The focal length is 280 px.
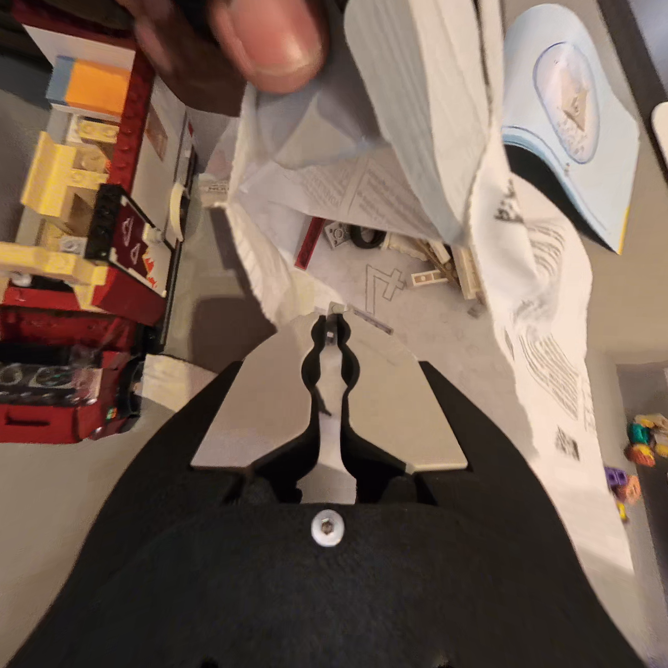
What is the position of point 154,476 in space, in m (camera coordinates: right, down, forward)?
(-0.039, 0.031, 0.062)

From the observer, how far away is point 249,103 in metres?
0.079

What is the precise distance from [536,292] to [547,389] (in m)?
0.059

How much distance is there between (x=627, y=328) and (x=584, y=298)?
0.139 m

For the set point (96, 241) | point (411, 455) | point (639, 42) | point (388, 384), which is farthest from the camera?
point (639, 42)

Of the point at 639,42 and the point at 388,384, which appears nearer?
the point at 388,384

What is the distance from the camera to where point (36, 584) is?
13.7 cm

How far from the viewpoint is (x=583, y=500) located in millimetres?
99

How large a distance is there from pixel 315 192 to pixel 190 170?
119 millimetres

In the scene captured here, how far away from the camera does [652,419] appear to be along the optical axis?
0.203m

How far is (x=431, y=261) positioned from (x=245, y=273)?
12.9cm

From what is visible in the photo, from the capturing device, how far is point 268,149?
89 mm

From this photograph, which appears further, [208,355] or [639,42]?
[639,42]

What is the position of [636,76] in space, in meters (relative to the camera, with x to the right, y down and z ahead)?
(0.299, -0.255, 0.278)

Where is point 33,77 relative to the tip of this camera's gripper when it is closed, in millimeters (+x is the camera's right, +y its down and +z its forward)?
(-188, -152, 31)

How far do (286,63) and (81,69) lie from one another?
14.7cm

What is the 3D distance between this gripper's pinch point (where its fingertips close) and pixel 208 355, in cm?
8.1

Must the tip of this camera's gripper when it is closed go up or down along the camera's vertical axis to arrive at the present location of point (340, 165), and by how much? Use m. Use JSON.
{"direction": "up", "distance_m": 0.049}

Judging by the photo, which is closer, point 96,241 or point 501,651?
point 501,651

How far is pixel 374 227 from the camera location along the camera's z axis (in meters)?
0.103

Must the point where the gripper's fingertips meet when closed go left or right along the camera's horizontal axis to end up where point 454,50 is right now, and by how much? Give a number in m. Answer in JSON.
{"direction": "right", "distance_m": 0.023}

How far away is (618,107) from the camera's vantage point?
0.794 ft

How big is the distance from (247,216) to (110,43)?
4.32 inches

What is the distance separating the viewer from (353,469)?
7.5 cm

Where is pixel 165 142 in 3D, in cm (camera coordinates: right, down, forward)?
(-8.6, -9.8, 14.3)

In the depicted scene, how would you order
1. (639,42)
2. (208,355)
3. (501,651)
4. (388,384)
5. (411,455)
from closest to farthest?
(501,651) < (411,455) < (388,384) < (208,355) < (639,42)

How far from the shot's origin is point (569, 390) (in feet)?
0.415
